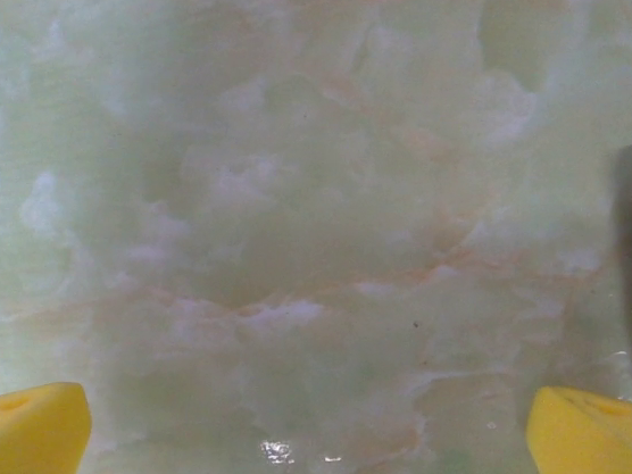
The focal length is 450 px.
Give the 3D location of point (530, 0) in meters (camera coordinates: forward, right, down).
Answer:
(0.090, 0.043, -0.048)

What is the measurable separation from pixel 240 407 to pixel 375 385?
0.103 feet

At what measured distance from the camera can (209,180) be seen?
0.328 ft

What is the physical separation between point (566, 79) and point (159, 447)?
12.1 centimetres

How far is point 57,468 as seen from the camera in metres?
0.082

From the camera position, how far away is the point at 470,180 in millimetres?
94

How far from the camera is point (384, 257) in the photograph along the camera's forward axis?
96 millimetres

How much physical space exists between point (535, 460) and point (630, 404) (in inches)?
0.89

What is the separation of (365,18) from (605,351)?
0.085 meters

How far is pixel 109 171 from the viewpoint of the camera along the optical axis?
0.103m

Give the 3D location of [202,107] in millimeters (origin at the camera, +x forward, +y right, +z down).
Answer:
(99, -25, -29)

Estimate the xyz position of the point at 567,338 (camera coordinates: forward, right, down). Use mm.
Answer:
(93, 52, 21)

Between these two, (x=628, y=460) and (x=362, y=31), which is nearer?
(x=628, y=460)

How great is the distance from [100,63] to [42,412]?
75 mm

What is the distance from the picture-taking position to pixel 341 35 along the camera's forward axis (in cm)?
9.5

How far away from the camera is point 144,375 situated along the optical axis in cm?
10.4

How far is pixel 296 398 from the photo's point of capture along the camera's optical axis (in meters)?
0.100

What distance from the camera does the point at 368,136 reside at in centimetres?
9.5

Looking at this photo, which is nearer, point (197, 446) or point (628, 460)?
point (628, 460)

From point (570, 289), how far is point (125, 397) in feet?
0.336
